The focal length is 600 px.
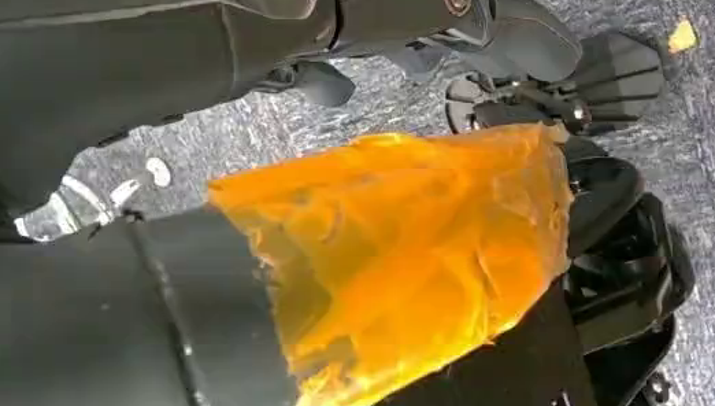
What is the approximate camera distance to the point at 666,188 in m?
0.645

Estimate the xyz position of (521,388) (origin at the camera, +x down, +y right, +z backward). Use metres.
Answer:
(0.066, 0.058, -0.204)

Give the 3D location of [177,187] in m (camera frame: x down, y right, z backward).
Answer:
(-0.026, -0.304, -1.050)

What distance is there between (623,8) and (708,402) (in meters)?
0.527

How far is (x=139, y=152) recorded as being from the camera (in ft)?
3.479

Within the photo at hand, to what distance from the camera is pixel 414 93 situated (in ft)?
2.490

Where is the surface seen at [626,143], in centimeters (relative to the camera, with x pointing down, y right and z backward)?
(-6.7, 30.3, -64.4)

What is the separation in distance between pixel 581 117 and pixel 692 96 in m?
0.117

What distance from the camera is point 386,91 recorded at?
777 mm

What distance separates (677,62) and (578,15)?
113 millimetres

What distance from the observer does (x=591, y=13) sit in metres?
0.609

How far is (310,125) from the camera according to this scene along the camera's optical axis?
33.99 inches

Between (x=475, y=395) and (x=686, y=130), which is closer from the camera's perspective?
(x=475, y=395)

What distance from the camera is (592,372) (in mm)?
237

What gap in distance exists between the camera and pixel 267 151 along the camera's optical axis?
92.1 centimetres

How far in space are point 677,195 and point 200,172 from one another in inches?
28.28

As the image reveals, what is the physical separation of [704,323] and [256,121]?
67.3cm

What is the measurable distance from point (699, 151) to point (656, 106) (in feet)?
0.223

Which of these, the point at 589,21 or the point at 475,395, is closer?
the point at 475,395

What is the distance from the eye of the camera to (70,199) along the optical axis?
1201 mm
